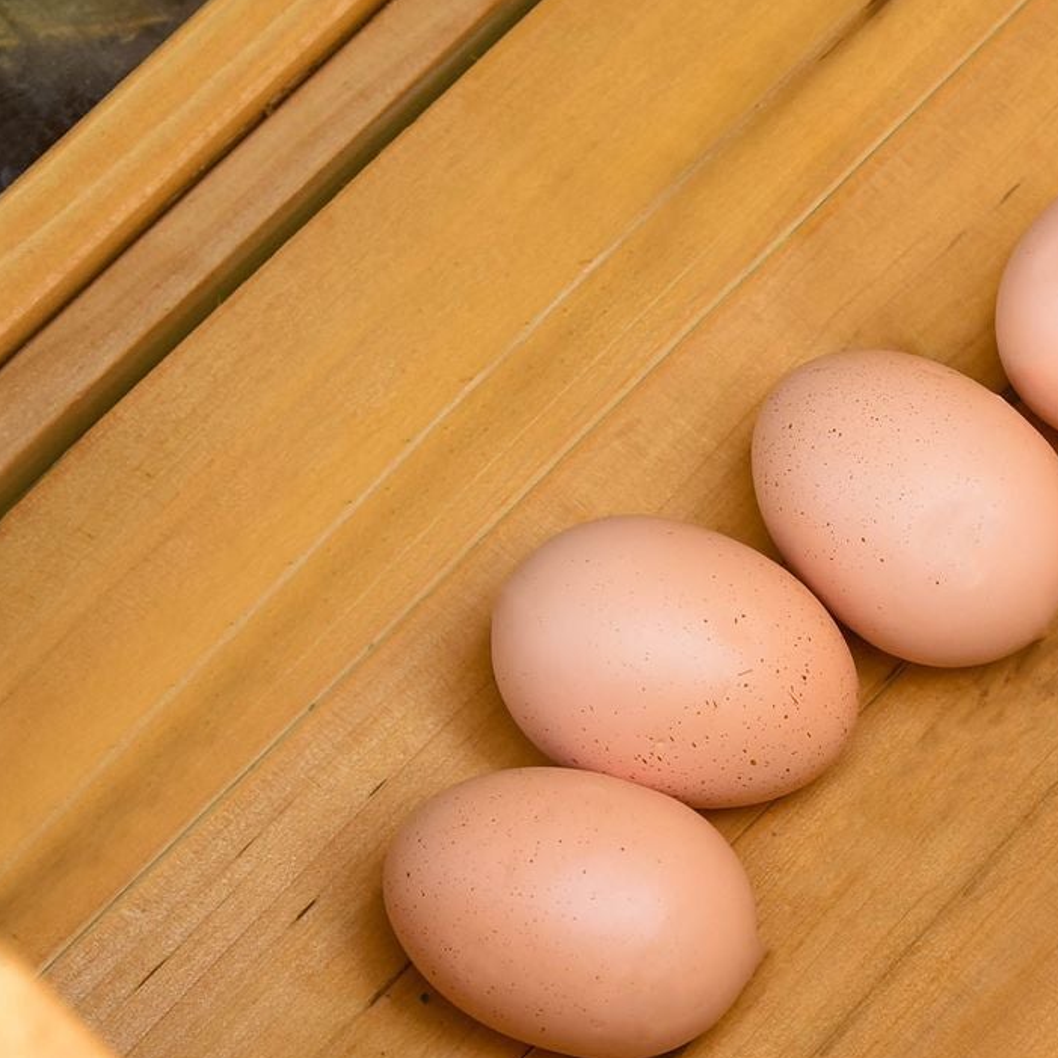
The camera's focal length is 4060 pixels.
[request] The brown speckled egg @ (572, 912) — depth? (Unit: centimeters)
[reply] 58.5 cm
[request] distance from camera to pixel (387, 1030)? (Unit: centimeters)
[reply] 60.8 cm
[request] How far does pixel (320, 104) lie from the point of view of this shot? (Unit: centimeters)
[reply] 65.0 cm
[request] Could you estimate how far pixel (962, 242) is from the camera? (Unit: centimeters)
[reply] 65.4 cm
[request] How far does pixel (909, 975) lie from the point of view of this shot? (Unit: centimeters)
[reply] 61.4 cm
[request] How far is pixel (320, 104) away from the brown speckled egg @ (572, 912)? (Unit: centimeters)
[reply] 14.4 cm
